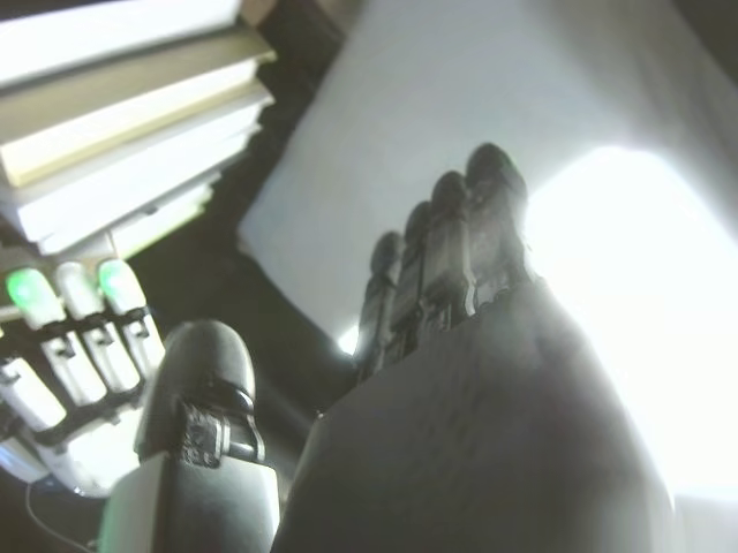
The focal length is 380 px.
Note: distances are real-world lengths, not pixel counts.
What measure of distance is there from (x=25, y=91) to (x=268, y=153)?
29.4 cm

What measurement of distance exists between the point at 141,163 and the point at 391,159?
0.20 metres

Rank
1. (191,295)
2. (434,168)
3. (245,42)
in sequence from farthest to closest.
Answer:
(191,295)
(434,168)
(245,42)

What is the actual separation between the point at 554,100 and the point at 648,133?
6.7 centimetres

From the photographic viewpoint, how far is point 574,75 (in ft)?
0.80

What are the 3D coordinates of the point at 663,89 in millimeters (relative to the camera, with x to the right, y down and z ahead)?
(177, -135, 246)

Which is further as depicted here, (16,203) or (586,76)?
(586,76)

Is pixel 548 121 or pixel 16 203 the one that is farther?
pixel 548 121

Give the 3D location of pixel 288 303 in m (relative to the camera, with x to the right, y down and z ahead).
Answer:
(-0.169, 0.015, 0.607)

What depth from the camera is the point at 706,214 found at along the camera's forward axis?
26.9 centimetres

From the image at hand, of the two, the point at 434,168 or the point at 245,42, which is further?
the point at 434,168

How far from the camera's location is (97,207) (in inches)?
8.26

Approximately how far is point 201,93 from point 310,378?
1.867 feet

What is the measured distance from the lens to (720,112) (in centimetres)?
25.3

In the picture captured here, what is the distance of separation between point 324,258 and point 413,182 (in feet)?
0.60

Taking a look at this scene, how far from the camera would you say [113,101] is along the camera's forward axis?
171mm

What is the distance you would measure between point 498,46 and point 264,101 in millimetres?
161

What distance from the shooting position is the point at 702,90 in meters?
0.25

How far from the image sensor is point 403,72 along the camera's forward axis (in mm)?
292

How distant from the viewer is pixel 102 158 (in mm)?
185

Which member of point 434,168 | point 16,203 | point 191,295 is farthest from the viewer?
point 191,295

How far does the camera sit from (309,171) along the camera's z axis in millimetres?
410

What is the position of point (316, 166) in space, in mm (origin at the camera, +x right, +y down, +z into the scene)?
(-82, -135, 401)
